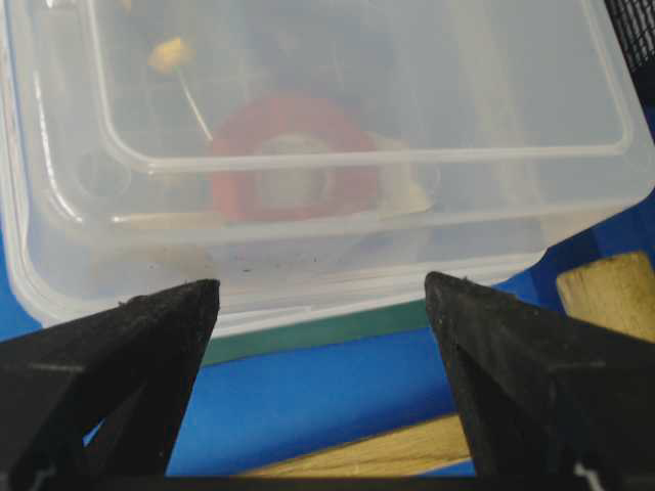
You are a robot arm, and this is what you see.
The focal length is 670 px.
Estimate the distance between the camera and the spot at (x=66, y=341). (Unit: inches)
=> 3.9 inches.
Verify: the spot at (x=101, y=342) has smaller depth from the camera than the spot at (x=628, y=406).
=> Nope.
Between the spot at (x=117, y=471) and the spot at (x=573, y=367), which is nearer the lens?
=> The spot at (x=573, y=367).
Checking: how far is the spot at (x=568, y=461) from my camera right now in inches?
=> 3.3 inches.
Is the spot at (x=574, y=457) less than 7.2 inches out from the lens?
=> Yep.
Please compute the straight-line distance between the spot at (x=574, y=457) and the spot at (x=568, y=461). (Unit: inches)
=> 0.1 inches.
